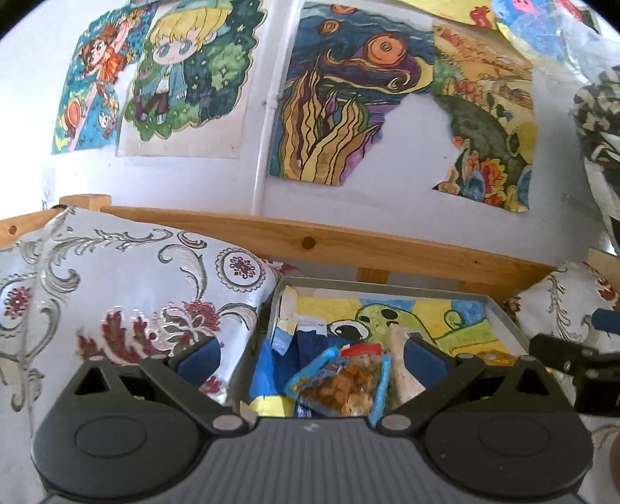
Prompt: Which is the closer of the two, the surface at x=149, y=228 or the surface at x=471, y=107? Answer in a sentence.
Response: When the surface at x=149, y=228 and the surface at x=471, y=107 are compared by distance to the camera, the closer is the surface at x=149, y=228.

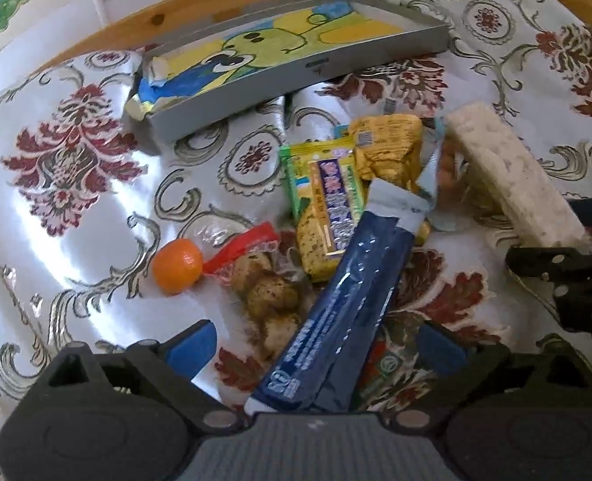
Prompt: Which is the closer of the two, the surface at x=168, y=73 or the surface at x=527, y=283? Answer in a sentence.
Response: When the surface at x=168, y=73 and the surface at x=527, y=283 are compared by distance to the camera, the closer is the surface at x=527, y=283.

